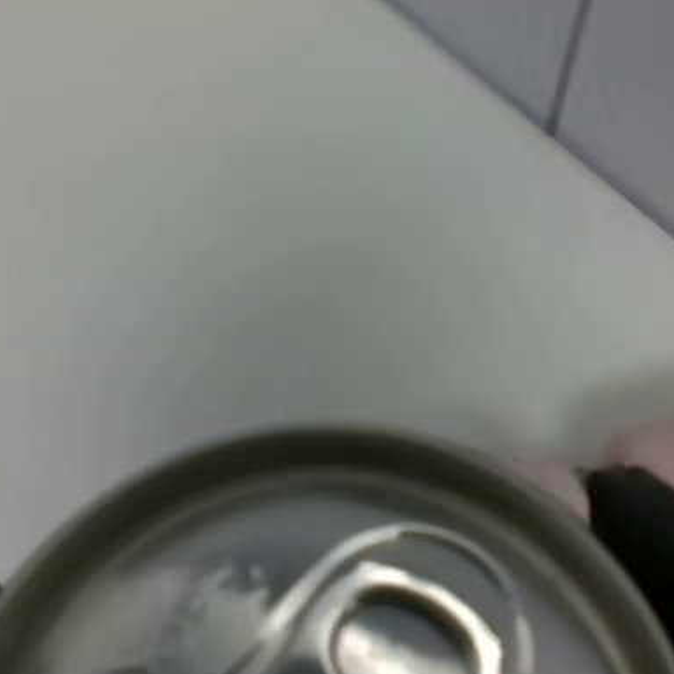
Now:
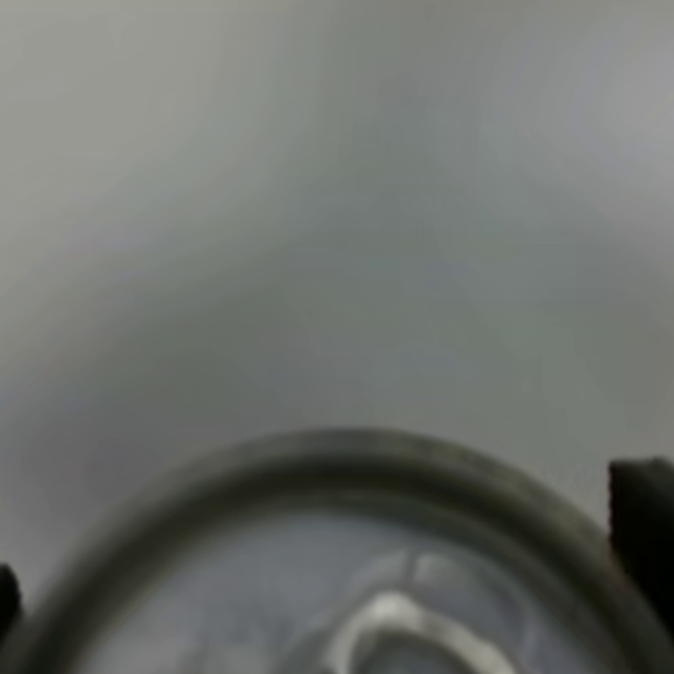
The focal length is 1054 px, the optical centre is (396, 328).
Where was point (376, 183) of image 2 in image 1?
[93, 413]
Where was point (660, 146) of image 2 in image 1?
[231, 373]
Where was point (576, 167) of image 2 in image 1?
[191, 389]
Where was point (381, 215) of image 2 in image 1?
[97, 427]
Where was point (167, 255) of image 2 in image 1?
out of view
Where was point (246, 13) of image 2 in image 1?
[21, 344]
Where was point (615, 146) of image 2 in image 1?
[209, 376]
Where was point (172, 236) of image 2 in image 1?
out of view
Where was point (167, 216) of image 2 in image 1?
out of view
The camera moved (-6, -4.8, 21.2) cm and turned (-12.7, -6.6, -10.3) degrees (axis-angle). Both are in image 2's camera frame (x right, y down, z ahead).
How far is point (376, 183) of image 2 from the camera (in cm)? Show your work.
Match in image 1: (93, 413)
Lens distortion: small
Corrected for the turn = (93, 413) rotated by (12.7, 6.6, 10.3) degrees = (229, 136)
Disparity in x = 229 - 376 = -147 px
Pixels from centre = 229 - 396 = -167 px
Depth = (focal length · move right - pixels from centre · move ahead) / disparity = (1054 · (-6) - (-167) · 21.2) / (-147) = (-6324 - (-3540.4)) / (-147) = -2783.6 / (-147) = 18.9 cm
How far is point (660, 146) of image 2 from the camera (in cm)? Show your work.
Match in image 1: (231, 373)
Lens distortion: small
Corrected for the turn = (231, 373) rotated by (12.7, 6.6, 10.3) degrees = (367, 119)
Disparity in x = 367 - 660 = -293 px
Pixels from centre = 367 - 396 = -29 px
Depth = (focal length · move right - pixels from centre · move ahead) / disparity = (1054 · (-6) - (-29) · 21.2) / (-293) = (-6324 - (-614.8)) / (-293) = -5709.2 / (-293) = 19.5 cm
